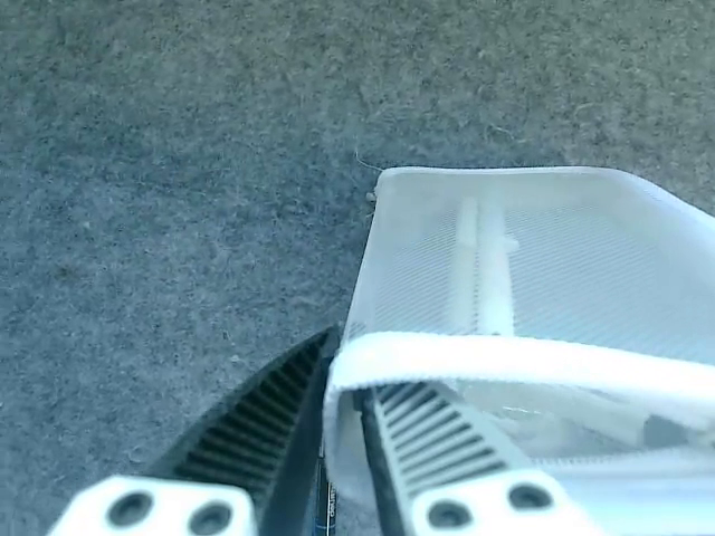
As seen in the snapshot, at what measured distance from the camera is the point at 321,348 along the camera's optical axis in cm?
12.3

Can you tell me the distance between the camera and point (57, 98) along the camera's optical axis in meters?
0.270

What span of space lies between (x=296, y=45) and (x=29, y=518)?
285 mm

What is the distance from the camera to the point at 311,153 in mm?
271

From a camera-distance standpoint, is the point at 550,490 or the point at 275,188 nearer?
the point at 550,490

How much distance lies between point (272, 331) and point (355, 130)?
0.117m

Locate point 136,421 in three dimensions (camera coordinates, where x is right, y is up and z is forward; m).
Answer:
(-0.114, -0.081, 0.263)

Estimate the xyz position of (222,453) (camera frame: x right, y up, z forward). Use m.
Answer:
(-0.023, -0.032, 0.087)

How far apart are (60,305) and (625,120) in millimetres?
317

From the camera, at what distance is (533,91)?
0.276m

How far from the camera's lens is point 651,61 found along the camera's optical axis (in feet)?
0.916

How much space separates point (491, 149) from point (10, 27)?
10.56 inches

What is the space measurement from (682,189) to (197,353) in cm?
27.5

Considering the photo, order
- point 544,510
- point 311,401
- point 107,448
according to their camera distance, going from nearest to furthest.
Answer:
point 544,510, point 311,401, point 107,448

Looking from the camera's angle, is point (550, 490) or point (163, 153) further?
point (163, 153)

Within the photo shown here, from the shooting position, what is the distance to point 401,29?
0.906 feet

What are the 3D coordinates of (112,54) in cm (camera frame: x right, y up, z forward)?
(-13.1, 11.3, 27.2)

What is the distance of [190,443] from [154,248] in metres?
0.199

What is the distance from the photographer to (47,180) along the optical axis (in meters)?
0.267

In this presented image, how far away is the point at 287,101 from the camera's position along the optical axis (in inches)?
10.73

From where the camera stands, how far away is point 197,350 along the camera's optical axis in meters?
0.265

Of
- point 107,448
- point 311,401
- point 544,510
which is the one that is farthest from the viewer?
point 107,448
